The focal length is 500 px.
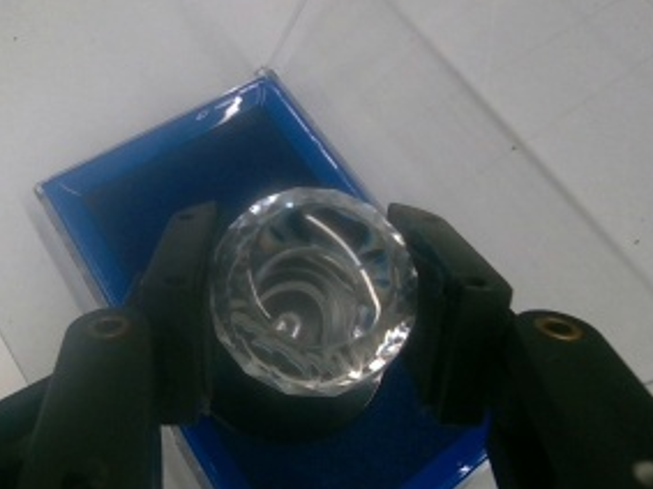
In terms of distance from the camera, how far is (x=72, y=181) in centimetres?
14.2

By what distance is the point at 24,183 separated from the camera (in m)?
0.154

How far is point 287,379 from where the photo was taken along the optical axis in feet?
0.268

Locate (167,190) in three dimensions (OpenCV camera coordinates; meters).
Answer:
(-0.049, -0.017, 0.149)

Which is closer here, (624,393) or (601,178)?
(624,393)

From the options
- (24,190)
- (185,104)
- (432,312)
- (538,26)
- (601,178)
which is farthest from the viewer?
(538,26)

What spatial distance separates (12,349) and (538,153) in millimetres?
195

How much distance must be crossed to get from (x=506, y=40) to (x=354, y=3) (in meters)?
0.066

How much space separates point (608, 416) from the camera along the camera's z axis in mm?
60

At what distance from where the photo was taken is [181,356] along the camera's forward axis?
7.6 cm

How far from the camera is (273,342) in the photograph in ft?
0.272

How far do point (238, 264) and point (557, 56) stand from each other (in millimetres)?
194

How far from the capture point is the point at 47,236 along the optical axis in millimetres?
150

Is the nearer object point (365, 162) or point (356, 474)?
point (356, 474)

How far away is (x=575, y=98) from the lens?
21.6 cm

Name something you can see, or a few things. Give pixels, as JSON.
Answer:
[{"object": "blue-lined clear box", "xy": [130, 199]}]

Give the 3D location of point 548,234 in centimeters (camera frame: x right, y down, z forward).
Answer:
(7.8, -0.4, 18.9)

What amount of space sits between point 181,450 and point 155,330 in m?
0.078
